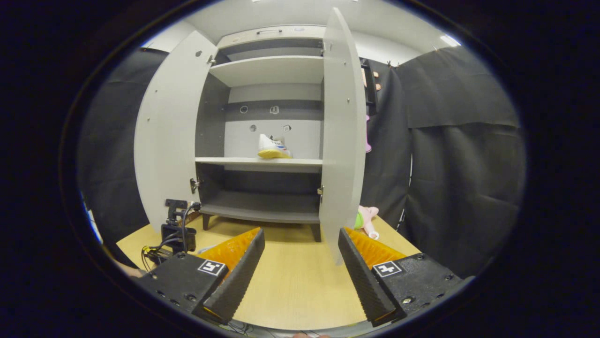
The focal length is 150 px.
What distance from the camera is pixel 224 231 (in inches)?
20.11

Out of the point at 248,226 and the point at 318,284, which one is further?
the point at 248,226

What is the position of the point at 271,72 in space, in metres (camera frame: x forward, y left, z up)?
(0.549, 0.139, 0.531)

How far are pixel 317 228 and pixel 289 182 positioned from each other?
0.990ft

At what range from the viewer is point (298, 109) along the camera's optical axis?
70.6cm

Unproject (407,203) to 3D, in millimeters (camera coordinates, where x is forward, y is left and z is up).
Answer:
(989, -882, -288)

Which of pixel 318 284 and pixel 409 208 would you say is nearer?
pixel 318 284

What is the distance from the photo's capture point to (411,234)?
87.4 centimetres

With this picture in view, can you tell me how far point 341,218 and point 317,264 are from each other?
0.26m

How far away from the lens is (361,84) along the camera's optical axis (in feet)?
0.58

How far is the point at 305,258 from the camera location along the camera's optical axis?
41.1 cm

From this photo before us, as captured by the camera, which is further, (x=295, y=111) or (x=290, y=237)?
(x=295, y=111)

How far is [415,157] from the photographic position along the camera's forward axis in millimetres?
902

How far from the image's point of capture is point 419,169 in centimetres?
87.0

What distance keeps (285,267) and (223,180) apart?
56.2 cm

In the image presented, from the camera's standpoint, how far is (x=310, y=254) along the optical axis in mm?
432

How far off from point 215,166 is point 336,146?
0.58m

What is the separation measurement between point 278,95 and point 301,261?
843 millimetres

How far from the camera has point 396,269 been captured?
0.06 metres

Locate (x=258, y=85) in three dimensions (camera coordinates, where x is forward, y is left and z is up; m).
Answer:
(0.679, 0.232, 0.550)

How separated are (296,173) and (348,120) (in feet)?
1.70

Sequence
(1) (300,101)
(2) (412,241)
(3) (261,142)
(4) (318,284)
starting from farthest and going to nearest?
(2) (412,241), (1) (300,101), (3) (261,142), (4) (318,284)

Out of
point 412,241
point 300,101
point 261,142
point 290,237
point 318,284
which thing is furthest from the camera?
point 412,241
